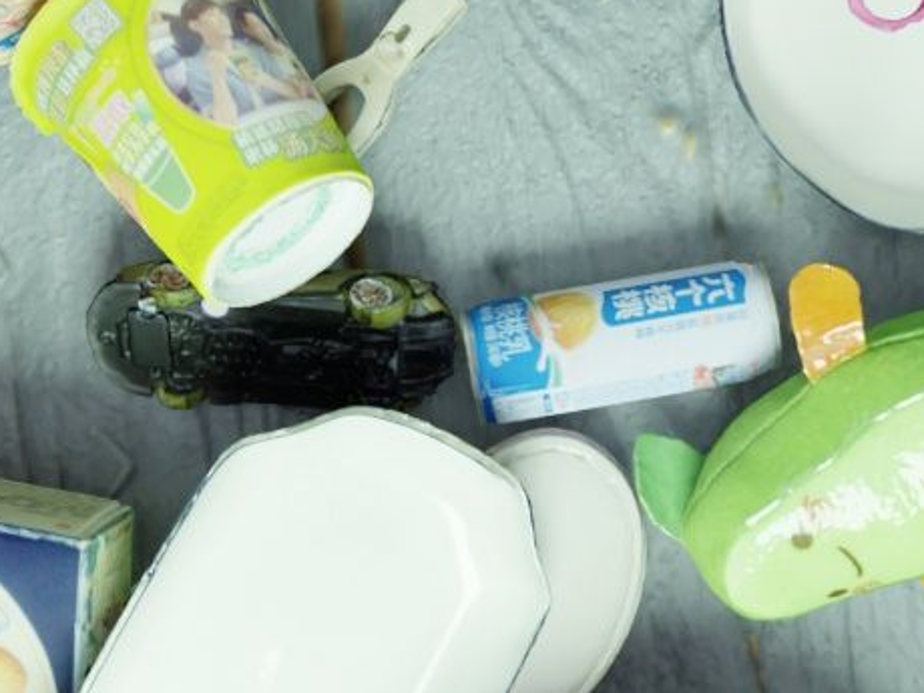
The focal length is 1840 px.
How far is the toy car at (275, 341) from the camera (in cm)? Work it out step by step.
Endpoints: (86, 329), (460, 348)
True span: about 16.2 cm
Apparent span = sqrt((460 - 86)^2 + (348 - 329)^2) = 374 px
Distance from the camera = focal length * true span / apparent span = 1840 * 16.2 / 374 = 79.7 cm
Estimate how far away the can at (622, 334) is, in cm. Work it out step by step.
Endpoints: (469, 368), (778, 314)
True span: about 13.7 cm
Apparent span = sqrt((778 - 469)^2 + (368 - 314)^2) = 314 px
Distance from the camera = focal length * true span / apparent span = 1840 * 13.7 / 314 = 80.3 cm
